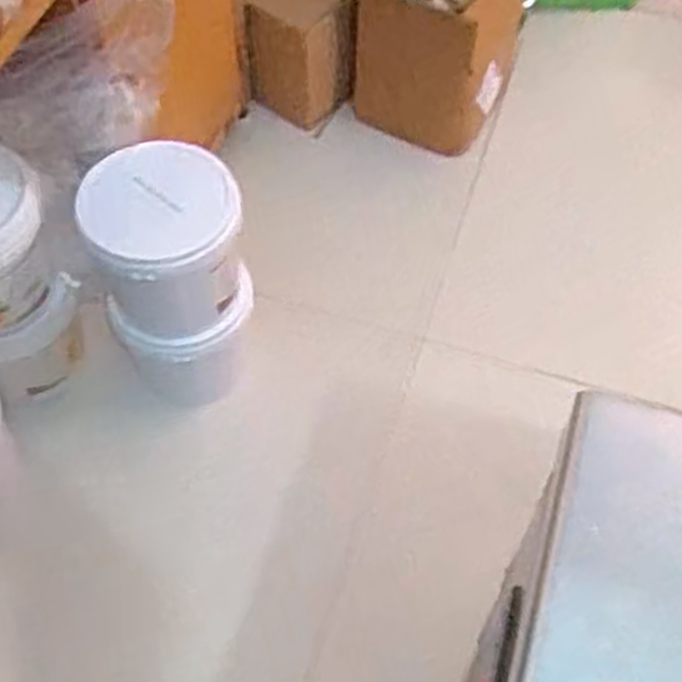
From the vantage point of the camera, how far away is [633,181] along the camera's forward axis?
184.5cm

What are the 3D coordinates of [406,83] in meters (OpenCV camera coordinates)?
(0.120, -0.469, 1.680)

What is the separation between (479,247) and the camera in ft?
5.880

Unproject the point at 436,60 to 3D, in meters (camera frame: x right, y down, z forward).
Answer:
(0.171, -0.501, 1.648)

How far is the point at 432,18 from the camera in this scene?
164.1 cm

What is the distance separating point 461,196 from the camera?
1751 millimetres

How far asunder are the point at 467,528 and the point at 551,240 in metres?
0.642

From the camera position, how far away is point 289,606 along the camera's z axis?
1.472m

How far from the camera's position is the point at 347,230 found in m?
1.743

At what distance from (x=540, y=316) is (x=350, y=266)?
0.399 m

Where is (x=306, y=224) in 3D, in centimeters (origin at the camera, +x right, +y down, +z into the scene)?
(-6.4, -21.8, 173.2)

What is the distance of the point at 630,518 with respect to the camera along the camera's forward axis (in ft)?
1.702

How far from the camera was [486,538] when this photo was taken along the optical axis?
56.39 inches

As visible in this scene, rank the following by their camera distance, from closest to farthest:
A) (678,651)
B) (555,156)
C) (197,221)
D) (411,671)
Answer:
(678,651), (197,221), (411,671), (555,156)

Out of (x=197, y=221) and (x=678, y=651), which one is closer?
(x=678, y=651)

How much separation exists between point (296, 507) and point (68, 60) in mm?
764

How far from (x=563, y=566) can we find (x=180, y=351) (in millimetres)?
858

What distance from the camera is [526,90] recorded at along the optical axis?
1.863 m

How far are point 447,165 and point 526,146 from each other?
20.3cm

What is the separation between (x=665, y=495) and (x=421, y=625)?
961 millimetres

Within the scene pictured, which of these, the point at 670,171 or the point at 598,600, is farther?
the point at 670,171

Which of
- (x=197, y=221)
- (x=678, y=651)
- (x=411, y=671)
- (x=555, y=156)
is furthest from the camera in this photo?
(x=555, y=156)
